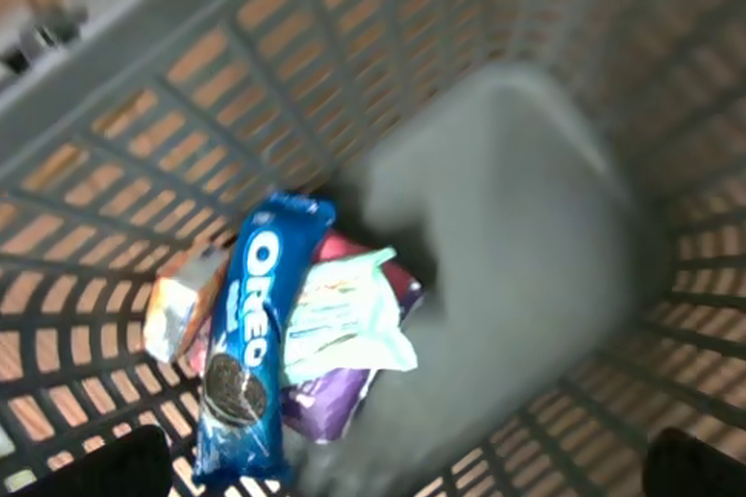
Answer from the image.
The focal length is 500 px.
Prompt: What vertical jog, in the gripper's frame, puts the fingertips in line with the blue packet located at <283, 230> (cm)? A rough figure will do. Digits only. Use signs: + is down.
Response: 4

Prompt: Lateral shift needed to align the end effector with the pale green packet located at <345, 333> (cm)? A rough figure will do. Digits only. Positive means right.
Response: -4

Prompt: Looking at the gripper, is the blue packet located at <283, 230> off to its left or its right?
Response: left

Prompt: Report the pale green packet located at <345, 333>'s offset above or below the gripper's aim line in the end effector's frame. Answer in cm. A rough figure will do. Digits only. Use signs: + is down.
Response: 11

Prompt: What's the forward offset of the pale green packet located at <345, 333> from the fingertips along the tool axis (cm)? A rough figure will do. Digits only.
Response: 21

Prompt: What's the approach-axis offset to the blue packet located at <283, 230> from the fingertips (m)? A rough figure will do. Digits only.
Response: 0.22

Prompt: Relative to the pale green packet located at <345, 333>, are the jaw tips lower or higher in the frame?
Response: lower

